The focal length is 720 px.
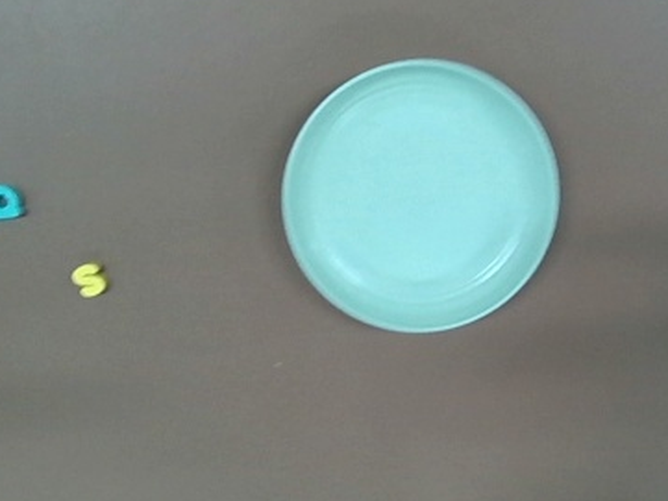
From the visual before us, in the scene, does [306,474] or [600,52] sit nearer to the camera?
[600,52]

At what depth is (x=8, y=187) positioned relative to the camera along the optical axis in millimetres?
556

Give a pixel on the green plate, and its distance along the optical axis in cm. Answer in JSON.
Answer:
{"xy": [419, 195], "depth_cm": 53.3}

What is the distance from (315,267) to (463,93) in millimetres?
166

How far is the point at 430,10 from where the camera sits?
19.97 inches

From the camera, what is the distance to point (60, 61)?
0.537 meters

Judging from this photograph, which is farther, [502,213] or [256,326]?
[256,326]

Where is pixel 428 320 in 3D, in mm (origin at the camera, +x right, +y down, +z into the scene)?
(73, 54, 545)

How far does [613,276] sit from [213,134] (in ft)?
1.063

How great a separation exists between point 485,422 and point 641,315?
0.508ft

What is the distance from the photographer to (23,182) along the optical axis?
1.838 ft

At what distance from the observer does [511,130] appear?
1.674 feet

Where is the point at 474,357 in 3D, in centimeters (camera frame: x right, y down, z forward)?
(11.4, 8.7, 56.9)

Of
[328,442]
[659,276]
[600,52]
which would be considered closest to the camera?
[600,52]

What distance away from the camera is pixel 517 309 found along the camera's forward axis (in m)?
0.556

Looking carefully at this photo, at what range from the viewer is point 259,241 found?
558 mm

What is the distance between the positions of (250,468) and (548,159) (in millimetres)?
351

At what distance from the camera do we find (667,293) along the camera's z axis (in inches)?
21.40
